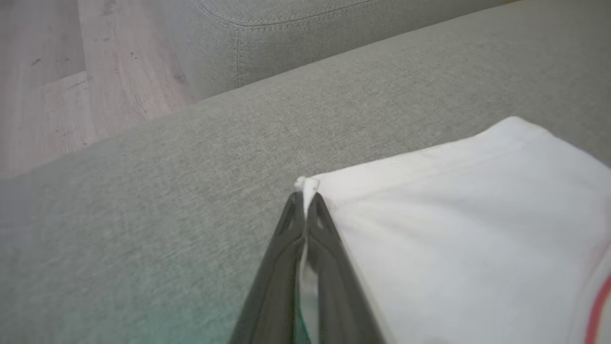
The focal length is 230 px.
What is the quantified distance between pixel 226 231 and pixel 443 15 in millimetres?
435

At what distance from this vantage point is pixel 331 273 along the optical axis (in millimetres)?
68

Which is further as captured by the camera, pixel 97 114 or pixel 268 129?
pixel 97 114

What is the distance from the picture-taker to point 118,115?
599mm

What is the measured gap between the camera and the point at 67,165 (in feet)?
0.40

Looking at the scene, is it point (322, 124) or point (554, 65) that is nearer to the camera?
point (322, 124)

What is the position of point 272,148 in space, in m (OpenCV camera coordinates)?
(-0.017, -0.017, 0.121)

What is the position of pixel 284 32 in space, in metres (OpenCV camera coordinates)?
(-0.023, -0.164, 0.253)

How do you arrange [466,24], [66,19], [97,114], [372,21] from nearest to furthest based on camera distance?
[466,24]
[372,21]
[97,114]
[66,19]

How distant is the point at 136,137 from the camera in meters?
0.13

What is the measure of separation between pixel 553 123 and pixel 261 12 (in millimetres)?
271

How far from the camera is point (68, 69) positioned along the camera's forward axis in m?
0.68

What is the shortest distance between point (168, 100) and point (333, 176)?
0.68 m

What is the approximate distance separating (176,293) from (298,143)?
0.280ft

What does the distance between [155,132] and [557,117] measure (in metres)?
0.24

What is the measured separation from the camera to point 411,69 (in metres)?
0.16

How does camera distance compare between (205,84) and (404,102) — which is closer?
(404,102)

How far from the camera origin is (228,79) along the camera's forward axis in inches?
10.93

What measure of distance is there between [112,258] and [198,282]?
39 millimetres

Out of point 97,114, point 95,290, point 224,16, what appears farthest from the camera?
point 97,114

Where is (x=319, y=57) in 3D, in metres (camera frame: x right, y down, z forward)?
(0.016, -0.151, 0.279)

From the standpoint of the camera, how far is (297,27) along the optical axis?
0.839 feet

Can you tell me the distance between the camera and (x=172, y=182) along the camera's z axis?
11.2cm
